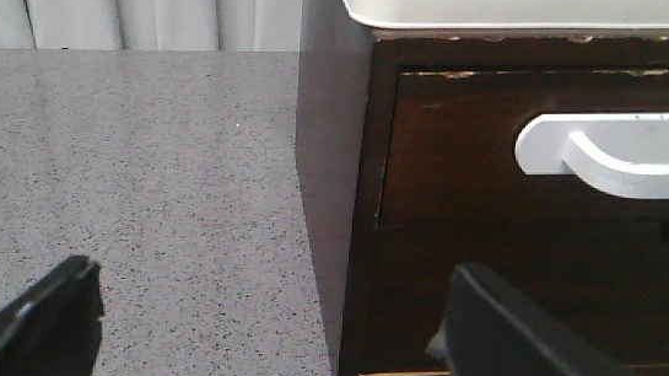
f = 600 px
how far left or right do the fingers have to go to be in line with the drawer at pixel [452, 171]
Roughly is fine. Tell me briefly. Answer: 8 cm to the right, more or less.
how far left or right do the fingers have to go to be in line with the white handle
Roughly is fine. Tell me briefly. Answer: 15 cm to the right, more or less.
how far do I still have to push forward to be even with the drawer at pixel [452, 171]
Roughly is fine. Tell me briefly. Answer: Approximately 15 cm.
